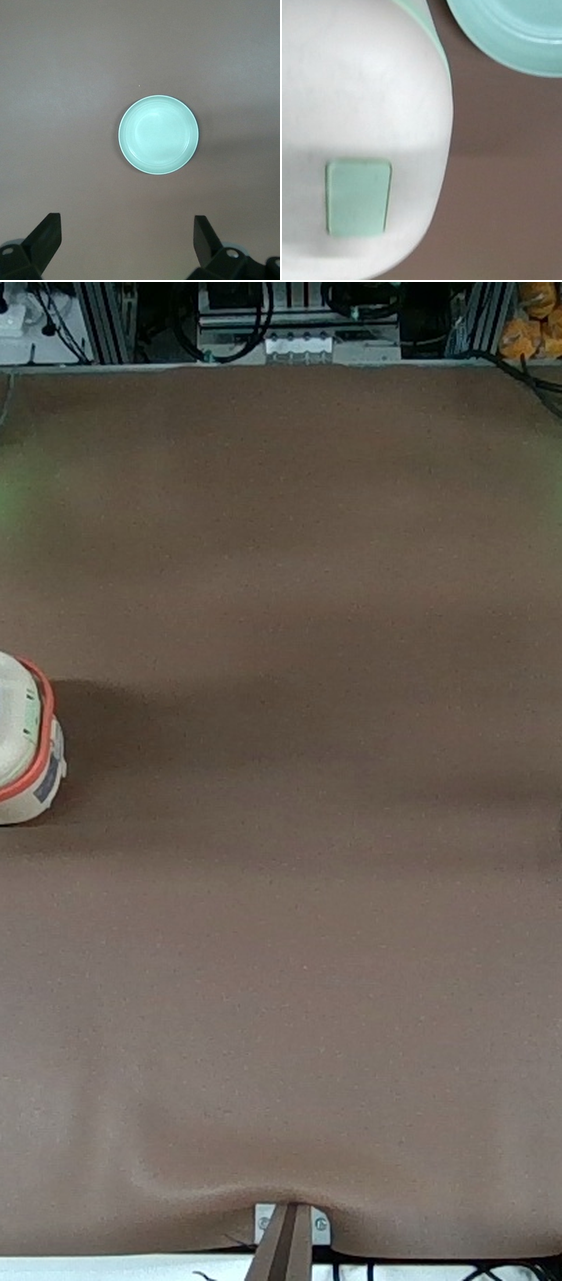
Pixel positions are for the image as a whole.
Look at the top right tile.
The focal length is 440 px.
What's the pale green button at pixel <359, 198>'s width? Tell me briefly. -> The pale green button at pixel <359, 198>: about 2.6cm.
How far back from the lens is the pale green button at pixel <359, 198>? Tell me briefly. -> Maybe 18.2cm.
